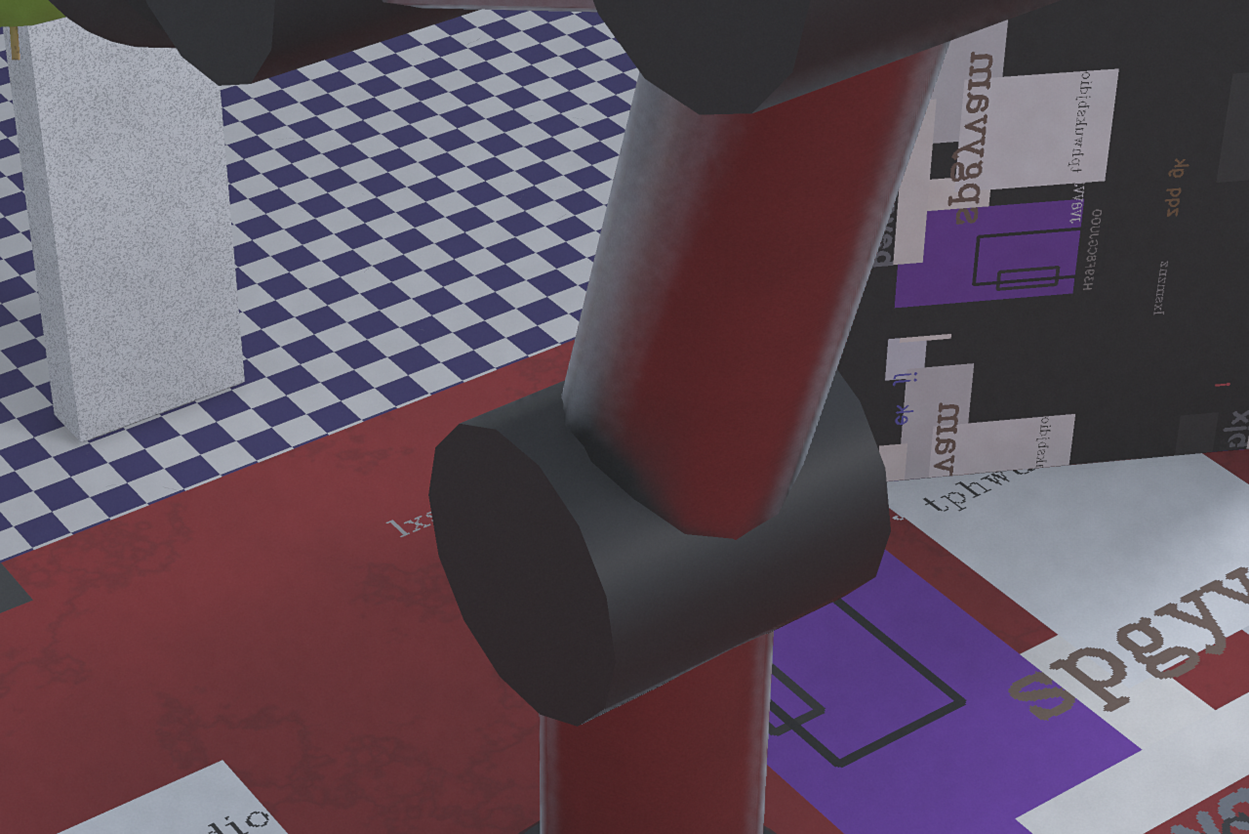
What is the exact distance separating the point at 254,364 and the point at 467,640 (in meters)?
1.685

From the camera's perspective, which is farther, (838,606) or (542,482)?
(838,606)

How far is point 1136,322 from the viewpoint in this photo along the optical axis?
0.911m

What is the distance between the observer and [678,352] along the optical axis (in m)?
0.567

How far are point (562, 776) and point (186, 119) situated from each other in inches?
67.46

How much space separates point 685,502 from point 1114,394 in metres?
0.360

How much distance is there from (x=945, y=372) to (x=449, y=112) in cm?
203.8

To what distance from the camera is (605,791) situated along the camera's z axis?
66.3 cm

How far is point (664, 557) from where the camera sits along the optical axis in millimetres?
604

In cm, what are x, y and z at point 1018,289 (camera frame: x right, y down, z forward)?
(12.7, -4.1, 89.5)

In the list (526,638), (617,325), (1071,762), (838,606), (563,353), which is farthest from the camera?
(563,353)

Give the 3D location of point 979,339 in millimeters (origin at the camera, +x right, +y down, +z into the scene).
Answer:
(115, -25, 904)

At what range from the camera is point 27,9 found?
2.733 ft

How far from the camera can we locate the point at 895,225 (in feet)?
2.865

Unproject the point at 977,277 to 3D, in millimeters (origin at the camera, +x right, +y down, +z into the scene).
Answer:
(113, -44, 890)

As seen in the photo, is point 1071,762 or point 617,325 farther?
point 1071,762

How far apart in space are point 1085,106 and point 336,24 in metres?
0.336

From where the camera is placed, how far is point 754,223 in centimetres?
53.8

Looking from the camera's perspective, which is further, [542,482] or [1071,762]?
[1071,762]

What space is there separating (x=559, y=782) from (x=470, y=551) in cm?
6.9

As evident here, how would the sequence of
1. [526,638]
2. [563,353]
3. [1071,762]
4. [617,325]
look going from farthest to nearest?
1. [563,353]
2. [1071,762]
3. [526,638]
4. [617,325]

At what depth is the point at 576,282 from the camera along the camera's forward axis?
103.86 inches

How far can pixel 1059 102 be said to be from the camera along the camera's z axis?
857mm
